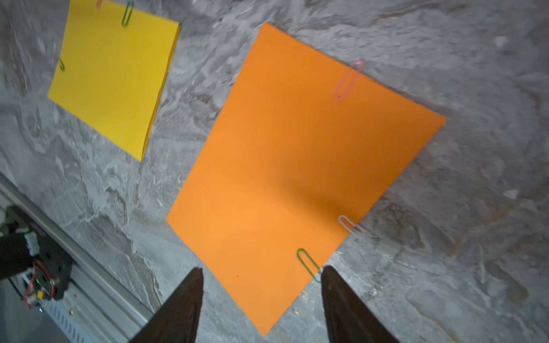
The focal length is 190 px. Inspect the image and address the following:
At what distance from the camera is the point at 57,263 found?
28.2 cm

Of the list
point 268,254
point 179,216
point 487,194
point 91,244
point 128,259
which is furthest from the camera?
point 91,244

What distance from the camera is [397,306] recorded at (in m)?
0.139

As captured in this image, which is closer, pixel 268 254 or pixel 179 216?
pixel 268 254

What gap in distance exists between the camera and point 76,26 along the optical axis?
26.6cm

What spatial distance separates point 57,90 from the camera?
0.288m

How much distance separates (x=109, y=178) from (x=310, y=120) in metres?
0.264

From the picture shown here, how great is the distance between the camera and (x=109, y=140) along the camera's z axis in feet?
0.818

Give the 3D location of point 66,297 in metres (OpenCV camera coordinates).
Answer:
(-0.305, 0.186, 0.296)

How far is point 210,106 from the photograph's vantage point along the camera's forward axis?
192 mm

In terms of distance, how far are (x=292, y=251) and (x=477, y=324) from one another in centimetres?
12.3

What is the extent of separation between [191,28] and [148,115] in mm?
100

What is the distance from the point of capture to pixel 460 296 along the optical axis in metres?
0.126

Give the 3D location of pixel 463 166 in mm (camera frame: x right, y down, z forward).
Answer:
(129, -1, 123)

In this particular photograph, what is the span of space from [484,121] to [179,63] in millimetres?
255

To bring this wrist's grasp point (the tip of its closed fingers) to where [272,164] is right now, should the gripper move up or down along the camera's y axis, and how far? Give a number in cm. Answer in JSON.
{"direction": "up", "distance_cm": 5.5}

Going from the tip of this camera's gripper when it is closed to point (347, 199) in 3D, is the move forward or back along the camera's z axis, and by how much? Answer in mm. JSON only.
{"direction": "forward", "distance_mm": 53}

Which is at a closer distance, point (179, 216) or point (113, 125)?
point (179, 216)

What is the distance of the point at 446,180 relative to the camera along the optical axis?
127mm

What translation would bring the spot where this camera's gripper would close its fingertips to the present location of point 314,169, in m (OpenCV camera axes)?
(0.041, -0.050, 0.062)

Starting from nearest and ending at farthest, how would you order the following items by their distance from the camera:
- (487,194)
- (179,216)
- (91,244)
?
(487,194) < (179,216) < (91,244)

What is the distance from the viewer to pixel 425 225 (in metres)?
0.131

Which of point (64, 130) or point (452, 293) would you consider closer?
point (452, 293)

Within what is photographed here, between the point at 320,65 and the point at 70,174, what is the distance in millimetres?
369

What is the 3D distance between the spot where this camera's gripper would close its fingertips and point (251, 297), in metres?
0.107

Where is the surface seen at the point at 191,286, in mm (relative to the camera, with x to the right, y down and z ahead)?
(-30, 46, 81)

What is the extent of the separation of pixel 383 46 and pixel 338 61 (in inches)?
1.19
